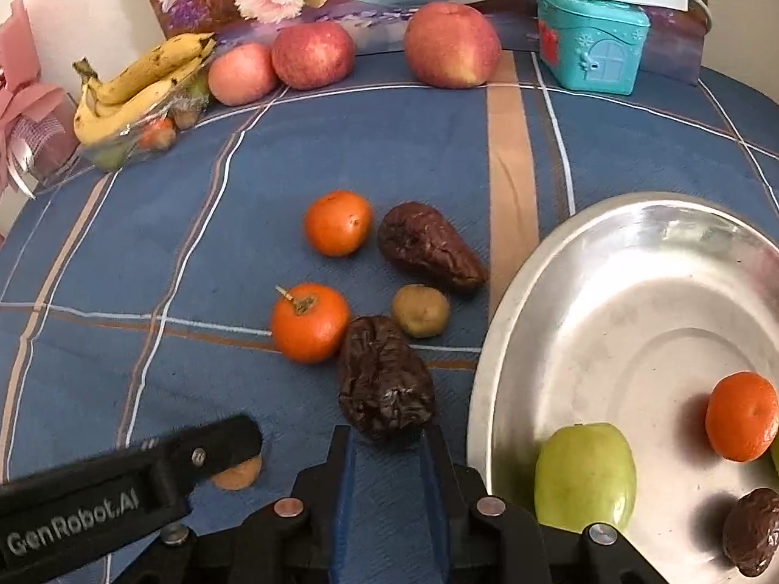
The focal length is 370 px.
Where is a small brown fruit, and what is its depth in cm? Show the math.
Position in the image: (420, 310)
Edge pixels: (391, 303), (449, 321)
Size in the image = √((449 − 391)² + (321 − 303)²) = 61 px
Actual size ≈ 2.6 cm
Distance from the camera = focal length × actual size ÷ size in the image = 370 × 2.6 ÷ 61 = 15.8 cm
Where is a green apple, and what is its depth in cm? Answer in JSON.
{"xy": [584, 477], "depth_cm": 10.3}
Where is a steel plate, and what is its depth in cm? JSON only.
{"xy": [659, 313], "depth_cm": 14.6}
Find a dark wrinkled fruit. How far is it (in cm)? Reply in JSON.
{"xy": [385, 380], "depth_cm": 13.4}
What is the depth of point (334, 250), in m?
0.182
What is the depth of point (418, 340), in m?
0.167
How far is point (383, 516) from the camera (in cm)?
14.1
